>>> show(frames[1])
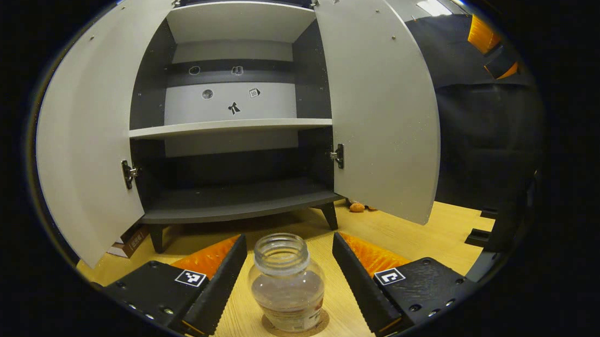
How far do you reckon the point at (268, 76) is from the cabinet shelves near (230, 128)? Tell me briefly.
Around 38.6 centimetres, point to point.
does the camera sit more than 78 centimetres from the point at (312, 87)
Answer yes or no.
no
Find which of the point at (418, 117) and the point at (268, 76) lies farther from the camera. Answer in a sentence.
That would be the point at (268, 76).
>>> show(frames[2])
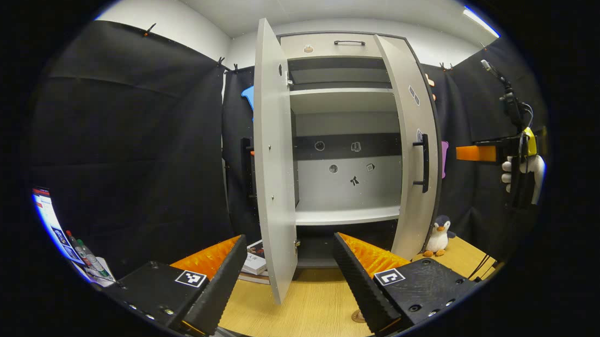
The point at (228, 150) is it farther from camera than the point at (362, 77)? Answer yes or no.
yes
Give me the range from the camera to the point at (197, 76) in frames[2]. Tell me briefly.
74.4 centimetres, roughly.
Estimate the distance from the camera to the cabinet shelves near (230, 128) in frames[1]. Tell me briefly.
Roughly 29.1 centimetres.
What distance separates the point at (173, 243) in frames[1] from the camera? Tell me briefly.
Looks like 33.0 centimetres.
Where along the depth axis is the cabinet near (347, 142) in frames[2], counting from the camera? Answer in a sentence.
It's roughly 71.6 centimetres from the lens.
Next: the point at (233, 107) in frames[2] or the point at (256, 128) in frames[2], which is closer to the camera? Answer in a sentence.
The point at (256, 128) in frames[2] is the nearer one.
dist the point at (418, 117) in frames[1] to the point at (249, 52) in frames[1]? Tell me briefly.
Roughly 61.1 centimetres.
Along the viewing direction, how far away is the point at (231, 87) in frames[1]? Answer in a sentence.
It's about 49.6 centimetres away.
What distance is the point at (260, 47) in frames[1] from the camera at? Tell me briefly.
About 49.8 centimetres.
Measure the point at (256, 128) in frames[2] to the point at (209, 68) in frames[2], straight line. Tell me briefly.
Approximately 99.4 centimetres.
